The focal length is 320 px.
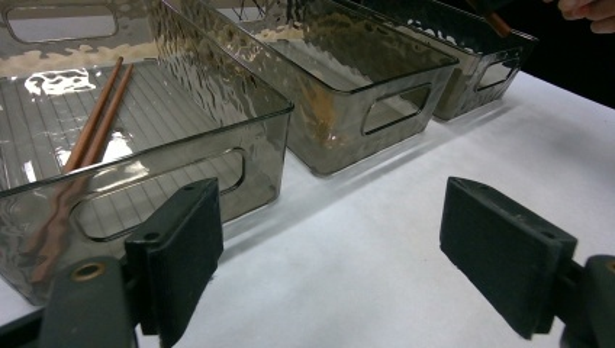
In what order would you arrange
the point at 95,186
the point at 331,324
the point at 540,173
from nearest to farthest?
the point at 95,186 → the point at 331,324 → the point at 540,173

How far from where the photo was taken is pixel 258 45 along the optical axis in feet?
0.821

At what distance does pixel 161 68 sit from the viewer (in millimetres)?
345

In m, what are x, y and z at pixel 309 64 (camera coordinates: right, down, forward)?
(0.003, -0.143, 0.409)

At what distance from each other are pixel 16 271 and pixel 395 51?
0.336 meters

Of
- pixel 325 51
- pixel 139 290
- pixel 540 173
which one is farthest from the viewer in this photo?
pixel 325 51

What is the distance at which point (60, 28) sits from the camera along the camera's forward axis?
29.6 centimetres

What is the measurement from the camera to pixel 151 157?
13.8cm

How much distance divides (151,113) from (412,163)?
24.0 cm

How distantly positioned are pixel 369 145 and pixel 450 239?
17.7cm

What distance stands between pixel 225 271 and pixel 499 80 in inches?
14.76

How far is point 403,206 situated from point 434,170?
0.206ft

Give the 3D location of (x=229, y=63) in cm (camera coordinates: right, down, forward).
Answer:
(-5.6, -8.0, 22.6)

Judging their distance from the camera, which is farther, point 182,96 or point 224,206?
point 182,96

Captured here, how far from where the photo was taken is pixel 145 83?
31.7 centimetres

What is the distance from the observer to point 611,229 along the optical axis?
25.6 centimetres

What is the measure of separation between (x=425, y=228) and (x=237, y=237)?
13.4cm

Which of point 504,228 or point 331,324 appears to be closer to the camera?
point 504,228

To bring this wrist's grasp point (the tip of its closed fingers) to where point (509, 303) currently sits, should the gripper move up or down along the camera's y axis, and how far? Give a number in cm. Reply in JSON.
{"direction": "down", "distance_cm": 2.3}

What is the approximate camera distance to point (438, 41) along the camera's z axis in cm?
31.5

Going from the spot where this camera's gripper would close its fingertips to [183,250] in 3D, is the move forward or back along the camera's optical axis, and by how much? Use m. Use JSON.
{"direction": "back", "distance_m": 0.042}

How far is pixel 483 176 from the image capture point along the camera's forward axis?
287 millimetres

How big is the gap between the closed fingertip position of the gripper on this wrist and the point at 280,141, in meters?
0.085

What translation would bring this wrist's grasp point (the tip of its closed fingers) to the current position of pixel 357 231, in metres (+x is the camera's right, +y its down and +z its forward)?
(0.025, 0.032, 0.105)

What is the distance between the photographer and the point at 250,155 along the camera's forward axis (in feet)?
0.589

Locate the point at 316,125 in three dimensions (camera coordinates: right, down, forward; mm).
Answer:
(7, -35, 228)

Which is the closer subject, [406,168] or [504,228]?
[504,228]
